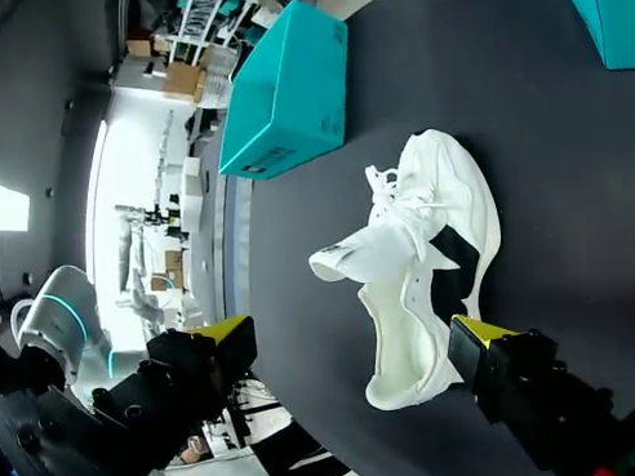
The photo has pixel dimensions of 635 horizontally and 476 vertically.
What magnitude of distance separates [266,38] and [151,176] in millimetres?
4052

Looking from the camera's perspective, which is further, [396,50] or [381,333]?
[396,50]

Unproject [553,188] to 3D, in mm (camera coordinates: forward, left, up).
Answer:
(179, -217, 43)

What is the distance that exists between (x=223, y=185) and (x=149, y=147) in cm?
343.9

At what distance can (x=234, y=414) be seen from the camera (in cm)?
148.8

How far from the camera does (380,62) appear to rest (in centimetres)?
37.5

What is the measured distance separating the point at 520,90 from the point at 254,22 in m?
3.682

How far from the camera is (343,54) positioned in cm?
44.5

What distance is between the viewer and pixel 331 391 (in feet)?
1.577

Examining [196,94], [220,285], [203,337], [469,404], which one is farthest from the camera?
[196,94]

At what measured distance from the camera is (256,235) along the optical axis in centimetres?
80.8

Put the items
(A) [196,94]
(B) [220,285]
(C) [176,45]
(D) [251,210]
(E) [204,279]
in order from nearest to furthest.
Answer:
(D) [251,210], (B) [220,285], (E) [204,279], (A) [196,94], (C) [176,45]

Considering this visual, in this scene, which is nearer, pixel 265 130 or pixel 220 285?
pixel 265 130

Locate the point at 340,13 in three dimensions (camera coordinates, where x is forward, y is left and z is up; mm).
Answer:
(1813, -127, 2000)

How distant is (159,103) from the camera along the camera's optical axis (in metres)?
3.558

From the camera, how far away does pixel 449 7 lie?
0.818ft

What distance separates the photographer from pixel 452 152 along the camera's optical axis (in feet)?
0.766

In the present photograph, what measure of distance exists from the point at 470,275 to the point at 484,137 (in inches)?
5.99

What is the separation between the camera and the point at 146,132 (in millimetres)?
3527

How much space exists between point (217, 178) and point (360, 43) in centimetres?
119.1

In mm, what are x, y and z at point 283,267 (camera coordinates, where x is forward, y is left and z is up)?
(646, 83, -71)

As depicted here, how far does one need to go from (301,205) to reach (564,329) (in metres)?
0.512

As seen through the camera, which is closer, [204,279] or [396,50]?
[396,50]
